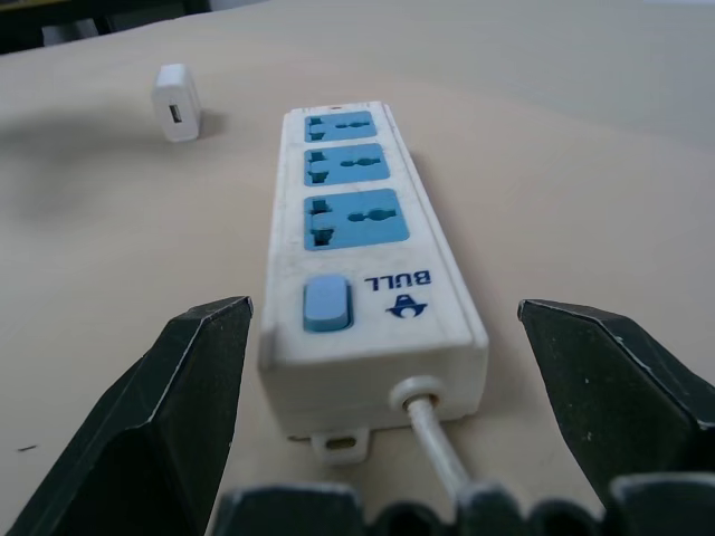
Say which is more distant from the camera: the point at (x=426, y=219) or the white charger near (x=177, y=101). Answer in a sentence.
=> Comparing how far the point at (x=426, y=219) and the white charger near (x=177, y=101) are from the camera, the farther is the white charger near (x=177, y=101).
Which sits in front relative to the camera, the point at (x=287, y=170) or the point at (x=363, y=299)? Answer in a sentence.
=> Of the point at (x=287, y=170) and the point at (x=363, y=299), the one in front from the camera's view is the point at (x=363, y=299).
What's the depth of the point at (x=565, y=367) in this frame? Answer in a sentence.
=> Along the camera's viewing axis, the point at (x=565, y=367) is 3.3 in out.
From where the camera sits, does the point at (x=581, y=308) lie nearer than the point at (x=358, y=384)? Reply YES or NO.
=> YES
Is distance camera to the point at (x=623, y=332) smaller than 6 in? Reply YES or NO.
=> YES
